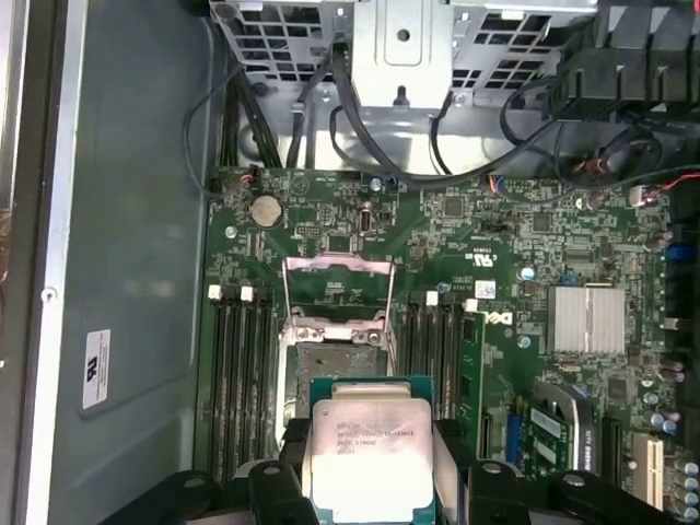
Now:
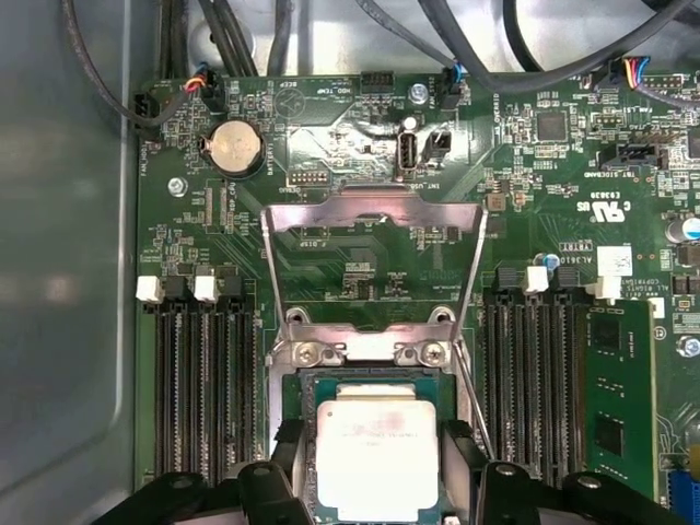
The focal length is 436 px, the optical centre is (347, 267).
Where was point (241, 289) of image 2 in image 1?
[266, 295]
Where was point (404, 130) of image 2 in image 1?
[364, 209]
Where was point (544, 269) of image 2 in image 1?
[436, 293]
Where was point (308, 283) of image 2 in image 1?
[305, 293]
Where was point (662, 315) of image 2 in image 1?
[510, 322]
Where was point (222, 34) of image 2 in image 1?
[260, 136]
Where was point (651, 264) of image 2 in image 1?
[506, 292]
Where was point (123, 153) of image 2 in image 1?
[200, 209]
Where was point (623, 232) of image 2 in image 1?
[492, 272]
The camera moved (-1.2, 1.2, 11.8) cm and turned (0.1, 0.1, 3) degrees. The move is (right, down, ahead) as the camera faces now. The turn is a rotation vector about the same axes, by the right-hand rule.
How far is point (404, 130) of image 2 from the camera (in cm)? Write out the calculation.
In image 1: (364, 209)
Lens distortion: small
With the camera's turn undone = (364, 209) rotated by (-0.1, -0.1, -3) degrees = (360, 209)
Shift in y = 209 - 130 = 79 px
Pixels from centre = 209 - 267 = -58 px
Depth = (focal length · move down - pixels from centre · move ahead) / shift = (436 · 1.2 - (-58) · 11.8) / 79 = (523.2 - (-684.4)) / 79 = 1207.6 / 79 = 15.3 cm
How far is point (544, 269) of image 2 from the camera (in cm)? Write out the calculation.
In image 1: (436, 293)
Lens distortion: small
With the camera's turn undone = (436, 293) rotated by (-0.1, -0.1, -3) degrees = (436, 289)
Shift in x = 436 - 544 = -108 px
Pixels from centre = 436 - 347 = 89 px
Depth = (focal length · move right - pixels from centre · move ahead) / shift = (436 · (-1.2) - 89 · 11.8) / (-108) = (-523.2 - 1050.2) / (-108) = -1573.4 / (-108) = 14.6 cm
